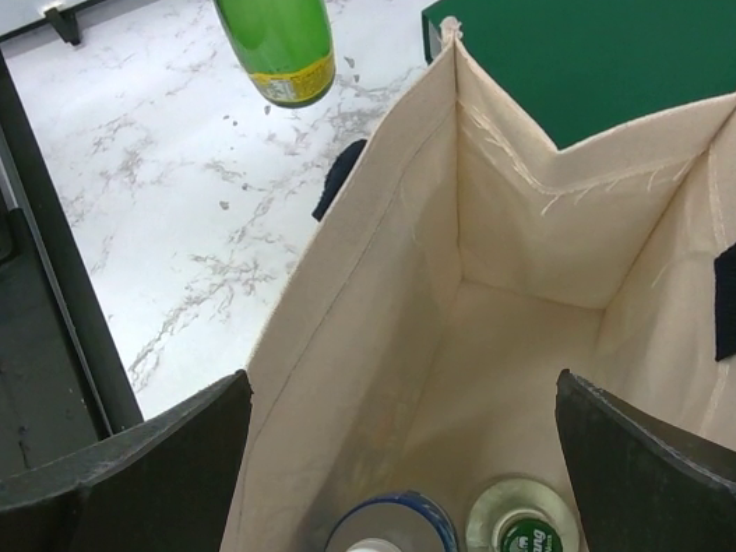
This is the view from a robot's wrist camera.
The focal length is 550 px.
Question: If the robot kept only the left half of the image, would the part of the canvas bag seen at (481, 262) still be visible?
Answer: no

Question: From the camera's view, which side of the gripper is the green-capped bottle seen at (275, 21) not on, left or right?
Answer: right

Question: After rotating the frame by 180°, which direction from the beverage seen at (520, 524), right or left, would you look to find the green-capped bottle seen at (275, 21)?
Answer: right

